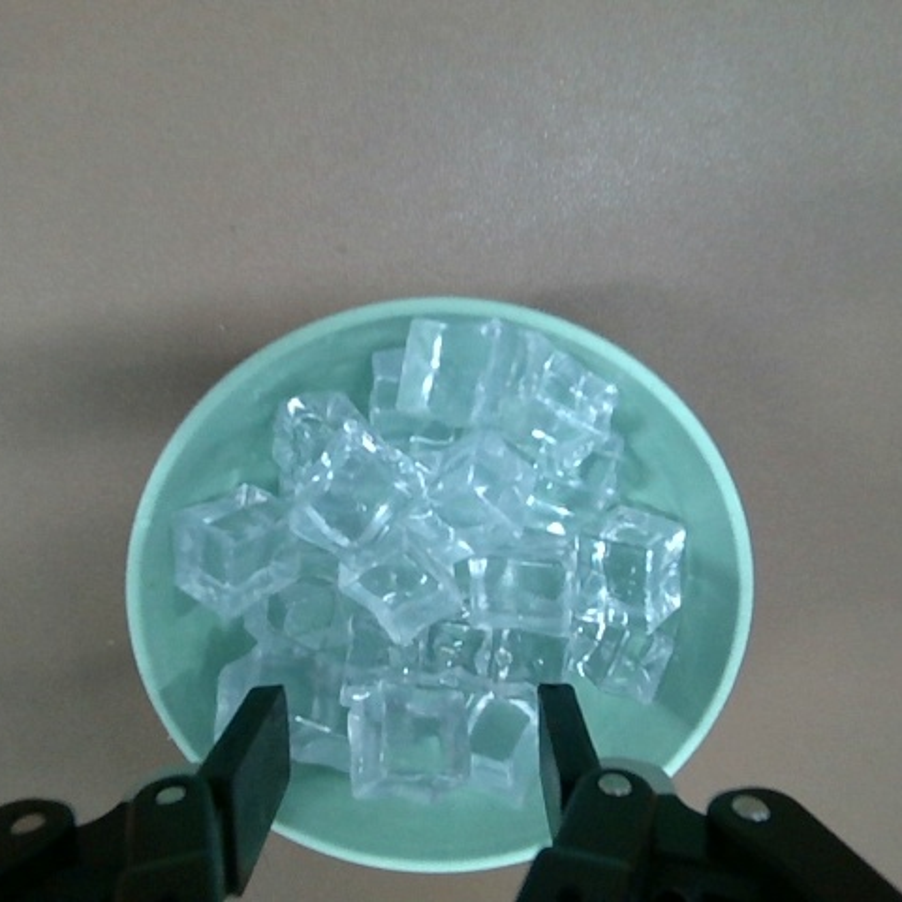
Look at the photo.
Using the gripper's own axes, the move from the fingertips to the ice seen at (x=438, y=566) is 0.006m to the right, 0.033m up and 0.008m forward.
